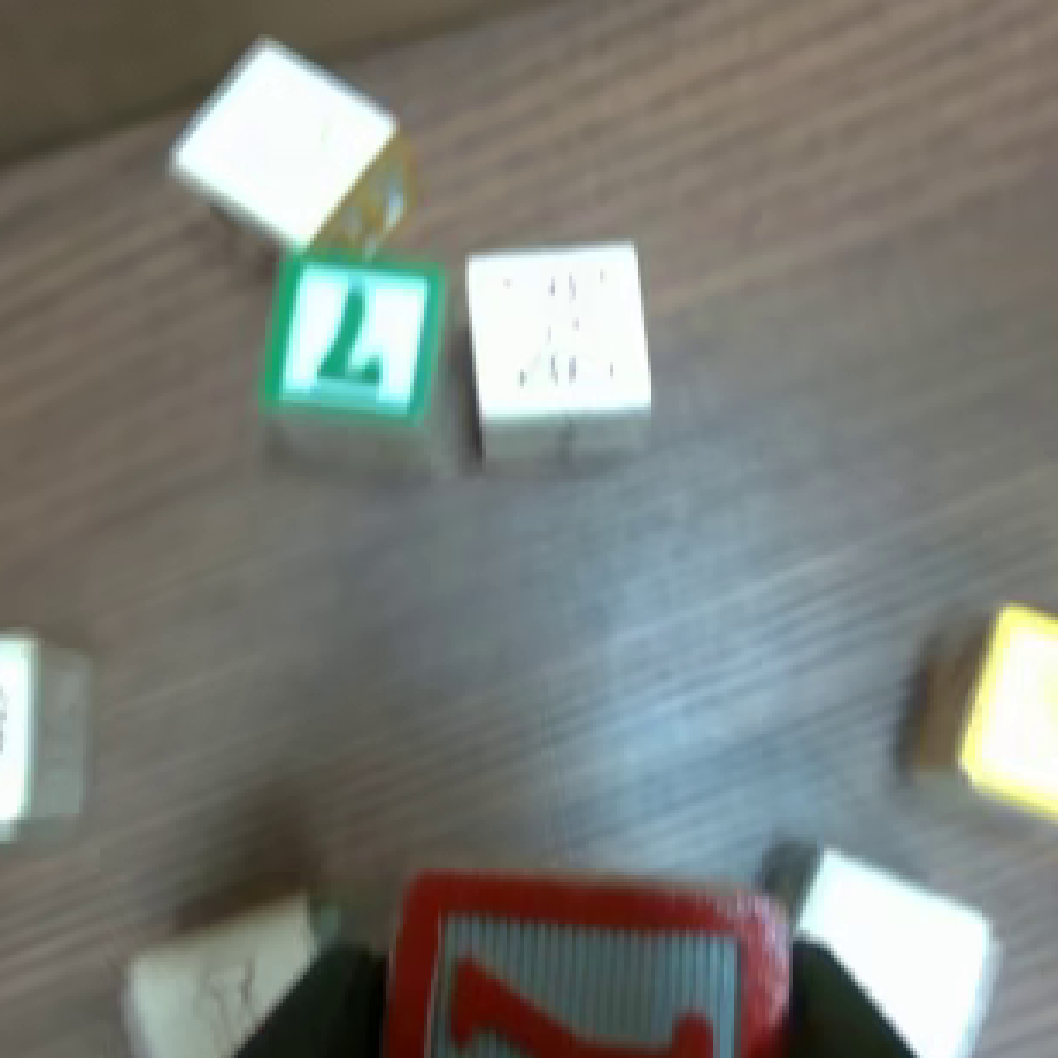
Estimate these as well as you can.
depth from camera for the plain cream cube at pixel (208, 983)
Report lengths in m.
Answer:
0.179 m
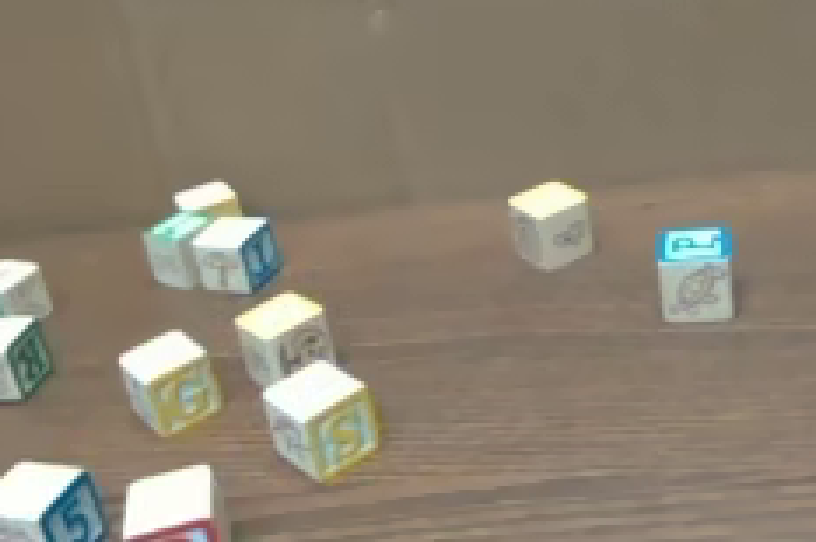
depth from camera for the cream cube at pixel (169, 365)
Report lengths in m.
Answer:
0.476 m
